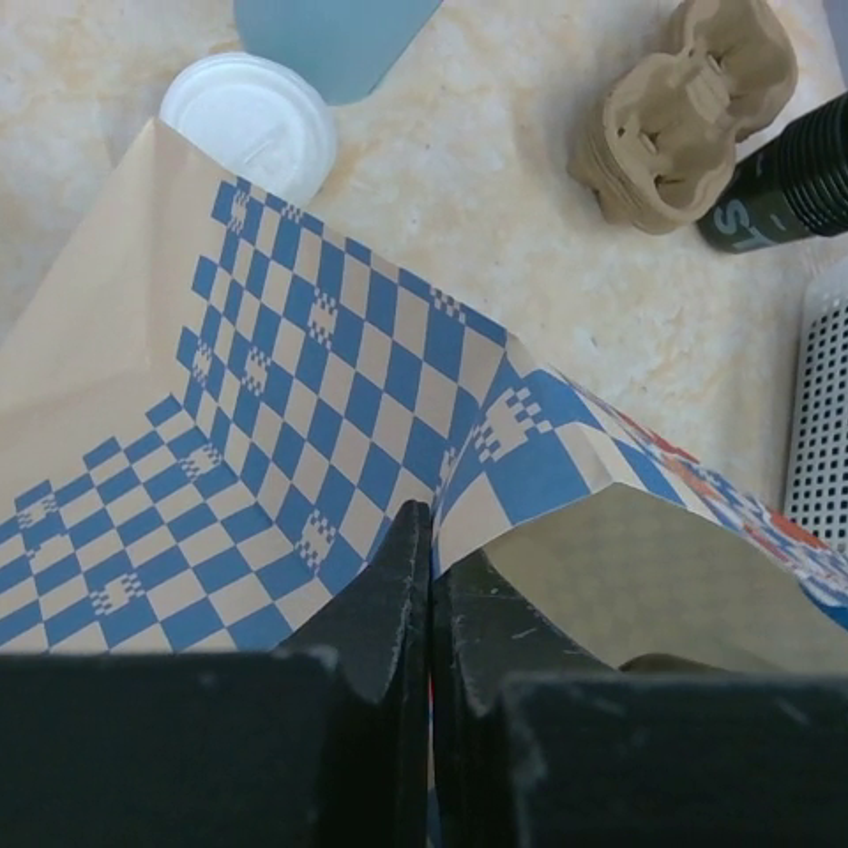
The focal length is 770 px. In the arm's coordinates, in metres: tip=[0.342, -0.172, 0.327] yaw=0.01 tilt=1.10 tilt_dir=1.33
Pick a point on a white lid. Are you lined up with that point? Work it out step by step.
White lid: at (241, 105)
Going straight down, the gripper lands at: (433, 523)
Offset right in the picture ≈ 0.003 m
Offset up in the picture ≈ 0.236 m
Picture right, in the arm's axes = (cos(yaw), sin(yaw)) = (cos(0.01), sin(0.01)) = (1.000, 0.010)
Picture up, in the arm's axes = (-sin(yaw), cos(yaw)) = (-0.010, 1.000)
Move = offset right × picture right + offset up × picture up = 0.003 × (1.000, 0.010) + 0.236 × (-0.010, 1.000) = (0.001, 0.236) m
Goal = tip + move = (0.342, -0.172) + (0.001, 0.236) = (0.343, 0.064) m
Distance to move = √(0.001² + 0.236²) = 0.236 m
Lined up (within 0.02 m)? 0.236 ≥ 0.02, so no
